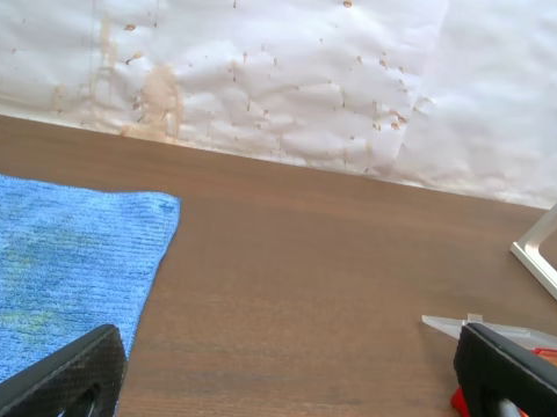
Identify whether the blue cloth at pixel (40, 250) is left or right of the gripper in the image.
left
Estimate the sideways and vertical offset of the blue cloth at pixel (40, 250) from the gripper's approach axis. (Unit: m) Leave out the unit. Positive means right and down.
(-0.231, 0.110)
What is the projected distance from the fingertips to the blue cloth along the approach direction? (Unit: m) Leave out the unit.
0.200
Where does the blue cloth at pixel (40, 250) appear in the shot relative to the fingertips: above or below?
above
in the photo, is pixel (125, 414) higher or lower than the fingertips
lower
